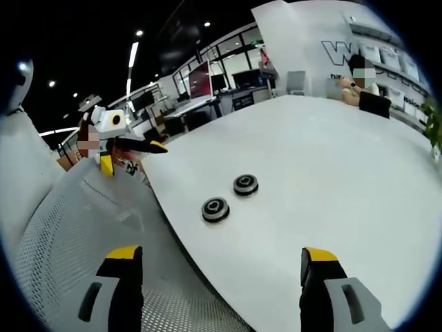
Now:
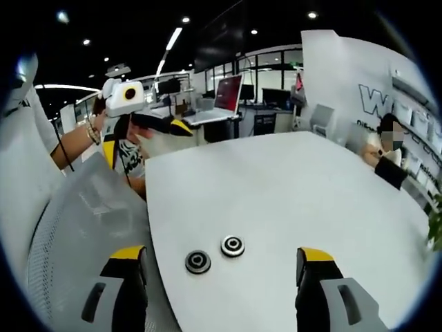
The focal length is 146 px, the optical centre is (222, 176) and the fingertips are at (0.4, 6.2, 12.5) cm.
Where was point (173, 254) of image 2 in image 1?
[187, 213]
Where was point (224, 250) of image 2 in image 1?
[237, 190]
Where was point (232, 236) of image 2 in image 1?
[242, 175]
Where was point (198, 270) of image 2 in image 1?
[216, 215]
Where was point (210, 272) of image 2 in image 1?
[229, 216]
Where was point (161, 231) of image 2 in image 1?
[169, 198]
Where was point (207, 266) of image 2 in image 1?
[224, 209]
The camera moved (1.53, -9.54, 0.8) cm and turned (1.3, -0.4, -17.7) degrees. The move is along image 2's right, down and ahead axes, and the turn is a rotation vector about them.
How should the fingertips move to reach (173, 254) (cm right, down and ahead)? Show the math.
Match in image 1: (187, 213)
Lens distortion: too large to triangulate
Depth ≈ 23.4 cm
Right of the camera ≈ -9.1 cm
Down from the camera ≈ 14.7 cm
From the fingertips = (right, down, depth) - fingertips = (-9.1, 14.7, 23.4) - (0.4, 6.2, 12.5) = (-9.5, 8.5, 10.9) cm
Between the fingers? no
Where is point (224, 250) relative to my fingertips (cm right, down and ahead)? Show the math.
Match in image 1: (237, 190)
Lens distortion: too large to triangulate
Depth ≈ 23.1 cm
Right of the camera ≈ 0.3 cm
Down from the camera ≈ 12.9 cm
From the fingertips = (right, down, depth) - fingertips = (0.3, 12.9, 23.1) - (0.4, 6.2, 12.5) = (-0.1, 6.7, 10.6) cm
Between the fingers? no
